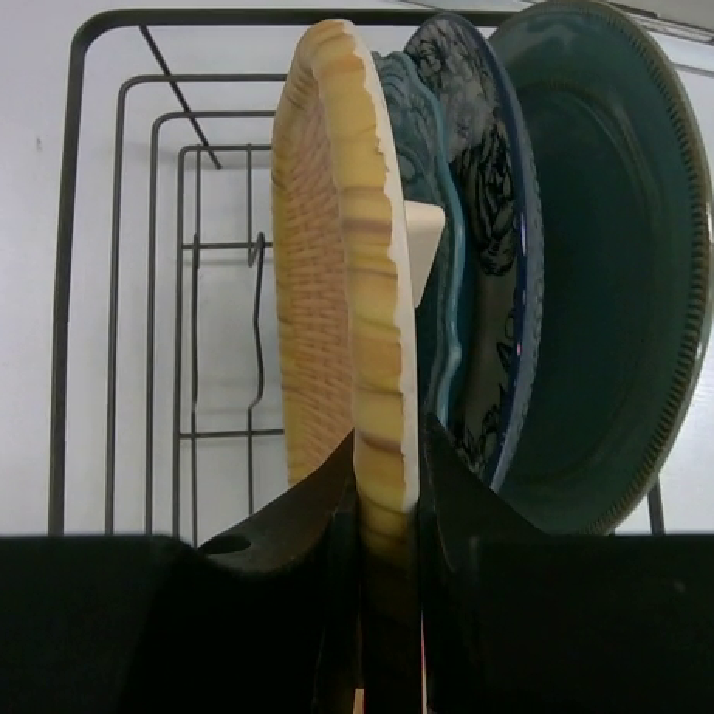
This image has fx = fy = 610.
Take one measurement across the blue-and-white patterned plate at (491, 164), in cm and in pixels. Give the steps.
True size ≈ 14.4 cm
Edge pixels: (459, 17), (511, 458)
Size in the image = sqrt((511 - 459)^2 + (458 - 17)^2) = 444 px
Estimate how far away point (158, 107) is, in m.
0.390
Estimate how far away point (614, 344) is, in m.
0.192
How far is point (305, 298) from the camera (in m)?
0.220
